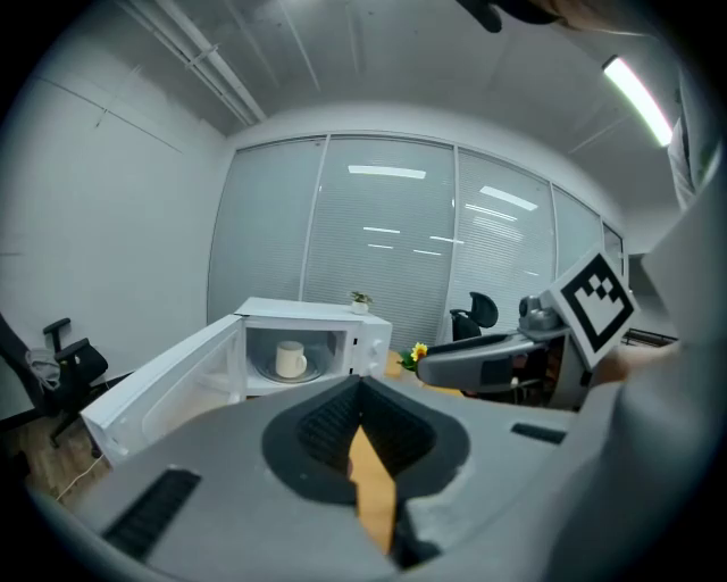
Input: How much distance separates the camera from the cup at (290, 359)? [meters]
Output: It's 0.457 m away.
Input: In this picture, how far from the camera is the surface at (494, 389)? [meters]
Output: About 0.095 m from the camera.
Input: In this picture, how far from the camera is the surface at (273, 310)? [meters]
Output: That's 0.454 m.
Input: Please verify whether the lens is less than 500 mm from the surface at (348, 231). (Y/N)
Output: N
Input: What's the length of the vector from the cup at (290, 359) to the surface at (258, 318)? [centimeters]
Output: That's roughly 15.8 cm.
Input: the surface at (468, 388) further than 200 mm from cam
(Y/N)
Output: N
